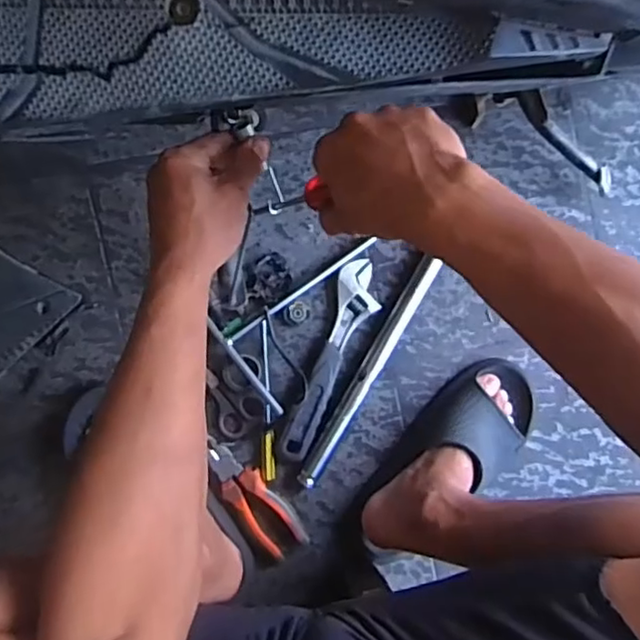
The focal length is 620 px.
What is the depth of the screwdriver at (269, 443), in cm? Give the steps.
Opposite edges: (268, 405), (268, 482)
Real size parallel to the image plane ≈ 8.9 cm
Size in pixels = 482 − 405 = 77 px
Depth = focal length × real size ÷ size in pixels = 620 × 8.9 ÷ 77 = 71.7 cm
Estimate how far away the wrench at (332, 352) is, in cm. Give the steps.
Opposite edges: (370, 260), (298, 462)
Real size parallel to the image plane ≈ 25.2 cm
Size in pixels = √((370 − 298)² + (462 − 260)²) = 214 px
Depth = focal length × real size ÷ size in pixels = 620 × 25.2 ÷ 214 = 73.0 cm
